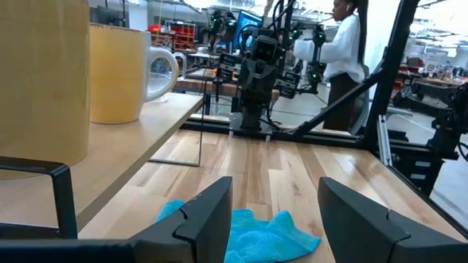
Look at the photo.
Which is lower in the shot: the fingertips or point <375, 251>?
point <375, 251>
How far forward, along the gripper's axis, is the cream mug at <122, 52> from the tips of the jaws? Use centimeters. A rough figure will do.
18 cm
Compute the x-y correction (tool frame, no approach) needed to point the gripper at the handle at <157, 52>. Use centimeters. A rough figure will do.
left by 13 cm; up by 6 cm
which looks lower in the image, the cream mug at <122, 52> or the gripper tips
the gripper tips
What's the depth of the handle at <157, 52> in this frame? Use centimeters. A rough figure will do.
30 cm
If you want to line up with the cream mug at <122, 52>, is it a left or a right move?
left
